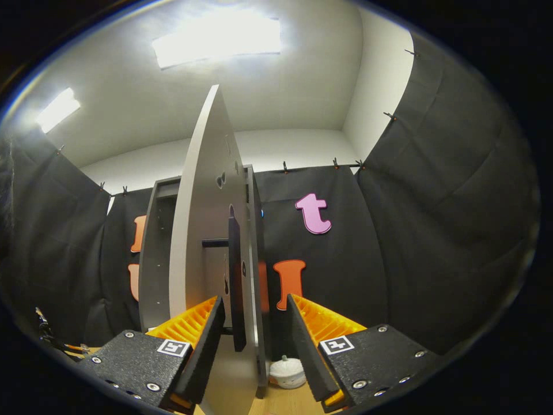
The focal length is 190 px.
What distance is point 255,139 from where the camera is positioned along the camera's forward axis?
90.81 inches

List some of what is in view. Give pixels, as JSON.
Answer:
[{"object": "door", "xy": [205, 253]}]

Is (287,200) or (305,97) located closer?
(287,200)

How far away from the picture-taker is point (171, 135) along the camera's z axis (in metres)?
2.047

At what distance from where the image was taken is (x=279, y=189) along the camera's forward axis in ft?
3.980

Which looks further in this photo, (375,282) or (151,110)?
(151,110)

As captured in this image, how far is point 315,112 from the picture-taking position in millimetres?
2151

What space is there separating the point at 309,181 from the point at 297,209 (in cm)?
26.6

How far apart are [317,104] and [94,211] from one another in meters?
2.762

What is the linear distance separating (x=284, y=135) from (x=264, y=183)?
4.822 feet

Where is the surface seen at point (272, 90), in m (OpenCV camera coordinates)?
(0.009, -1.551, 1.767)

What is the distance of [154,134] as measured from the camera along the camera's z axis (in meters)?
1.952

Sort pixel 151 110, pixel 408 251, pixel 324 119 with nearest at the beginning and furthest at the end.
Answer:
pixel 408 251
pixel 151 110
pixel 324 119

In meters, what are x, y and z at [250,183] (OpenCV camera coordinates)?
(-0.085, -0.094, 0.608)

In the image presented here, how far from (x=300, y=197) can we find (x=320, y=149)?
136.7cm

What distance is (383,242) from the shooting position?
92.0 centimetres

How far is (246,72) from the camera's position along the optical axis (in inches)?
57.40

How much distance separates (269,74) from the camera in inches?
59.83
